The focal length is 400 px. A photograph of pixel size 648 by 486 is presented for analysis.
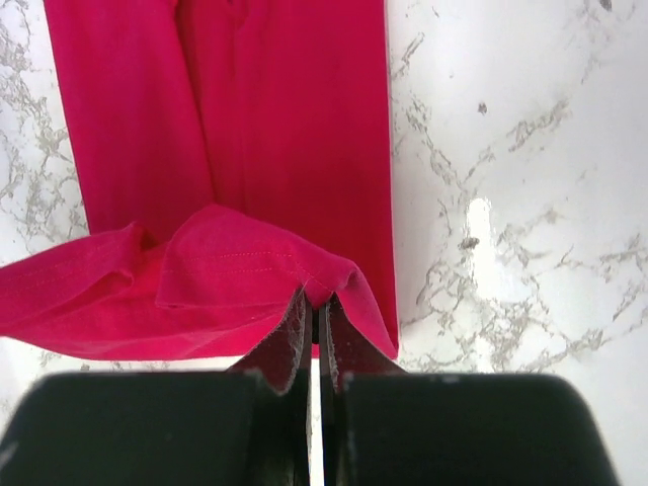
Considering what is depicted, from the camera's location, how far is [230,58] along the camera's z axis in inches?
10.32

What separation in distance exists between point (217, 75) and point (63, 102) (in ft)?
0.42

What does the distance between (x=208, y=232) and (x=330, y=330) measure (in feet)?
0.33

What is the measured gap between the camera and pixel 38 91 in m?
0.31

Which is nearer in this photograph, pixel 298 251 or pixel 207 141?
pixel 298 251

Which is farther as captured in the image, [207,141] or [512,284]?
[207,141]

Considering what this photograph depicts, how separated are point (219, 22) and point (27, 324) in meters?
0.21

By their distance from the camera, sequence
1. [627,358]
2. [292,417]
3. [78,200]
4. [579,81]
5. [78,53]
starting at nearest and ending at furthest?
[292,417]
[579,81]
[627,358]
[78,53]
[78,200]

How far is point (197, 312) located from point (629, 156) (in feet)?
0.82

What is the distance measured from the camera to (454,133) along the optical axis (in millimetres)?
242

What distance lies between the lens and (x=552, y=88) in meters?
0.23

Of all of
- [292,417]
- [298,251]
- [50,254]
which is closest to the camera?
[292,417]

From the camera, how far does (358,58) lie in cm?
24.2

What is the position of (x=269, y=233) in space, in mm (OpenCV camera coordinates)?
(-22, -4, 167)

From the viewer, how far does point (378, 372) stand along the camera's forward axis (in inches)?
2.99

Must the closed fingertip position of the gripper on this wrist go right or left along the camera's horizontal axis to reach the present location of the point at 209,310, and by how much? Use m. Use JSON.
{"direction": "left", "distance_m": 0.049}

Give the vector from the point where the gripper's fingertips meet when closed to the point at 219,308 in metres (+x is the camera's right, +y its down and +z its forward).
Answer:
(-0.044, 0.008, 0.026)

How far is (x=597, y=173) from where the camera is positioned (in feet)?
0.75

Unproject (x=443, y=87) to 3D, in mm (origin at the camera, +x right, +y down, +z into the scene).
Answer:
(74, -95, 239)

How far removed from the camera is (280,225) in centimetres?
27.1

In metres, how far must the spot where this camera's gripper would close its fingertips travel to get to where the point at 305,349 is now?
0.06

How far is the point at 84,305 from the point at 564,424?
0.671 feet

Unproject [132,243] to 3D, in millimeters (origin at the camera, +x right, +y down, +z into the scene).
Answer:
(-90, 0, 187)

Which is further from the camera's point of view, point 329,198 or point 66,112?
point 66,112

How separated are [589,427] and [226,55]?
0.930 feet

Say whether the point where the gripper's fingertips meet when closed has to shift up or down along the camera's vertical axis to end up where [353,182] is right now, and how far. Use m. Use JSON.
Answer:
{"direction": "up", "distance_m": 0.060}

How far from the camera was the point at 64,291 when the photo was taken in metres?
0.18
